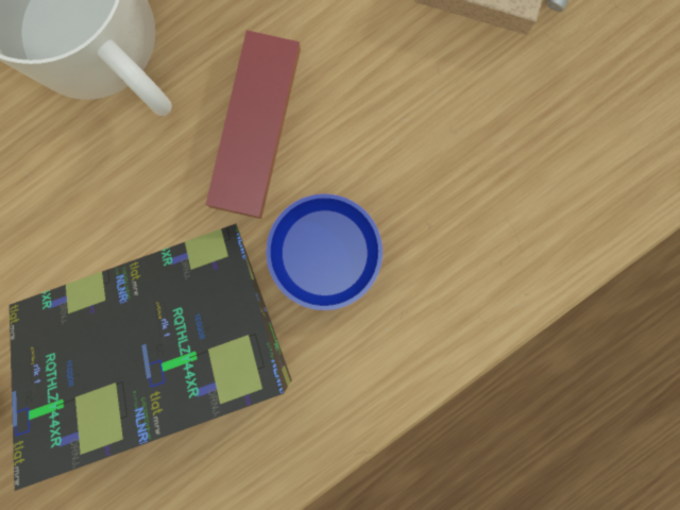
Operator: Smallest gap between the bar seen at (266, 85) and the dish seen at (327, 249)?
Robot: 8 mm
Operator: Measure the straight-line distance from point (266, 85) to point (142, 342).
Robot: 152 mm
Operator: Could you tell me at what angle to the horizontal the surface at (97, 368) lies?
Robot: 40 degrees
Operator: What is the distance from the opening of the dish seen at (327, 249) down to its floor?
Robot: 12 mm
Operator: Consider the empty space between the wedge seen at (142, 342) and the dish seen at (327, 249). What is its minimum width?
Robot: 9 mm
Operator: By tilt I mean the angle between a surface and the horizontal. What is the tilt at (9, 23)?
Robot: 87 degrees
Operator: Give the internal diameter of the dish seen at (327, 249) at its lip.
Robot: 58 mm
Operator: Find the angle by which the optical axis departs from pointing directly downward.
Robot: 3 degrees
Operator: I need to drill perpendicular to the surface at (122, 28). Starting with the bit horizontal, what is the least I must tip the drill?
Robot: 2 degrees
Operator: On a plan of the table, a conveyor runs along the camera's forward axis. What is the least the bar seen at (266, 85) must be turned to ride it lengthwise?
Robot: 14 degrees
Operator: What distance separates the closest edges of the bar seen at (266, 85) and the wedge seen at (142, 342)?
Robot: 5 mm
